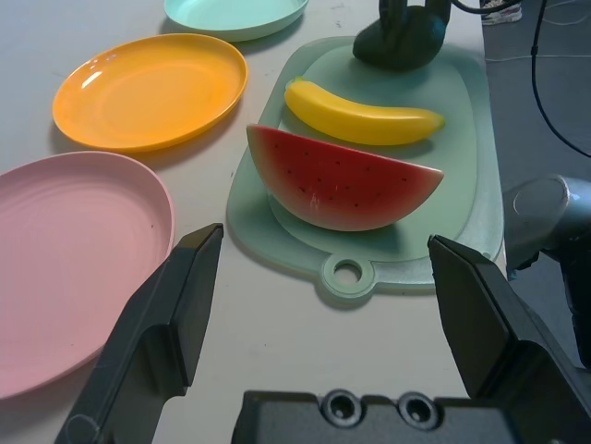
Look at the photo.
Operator: Would the watermelon near [337, 187] go between two walls 4 centimeters apart?
[A] Yes [B] No
Robot: [B]
Operator: How long is the watermelon near [337, 187], as best you can tell?
[A] 24.2 centimeters [B] 15.7 centimeters [C] 37.2 centimeters [D] 10.2 centimeters
Robot: [D]
Operator: i need the depth for the banana near [343, 119]
[A] 28.3 centimeters [B] 7.4 centimeters [C] 14.4 centimeters
Robot: [A]
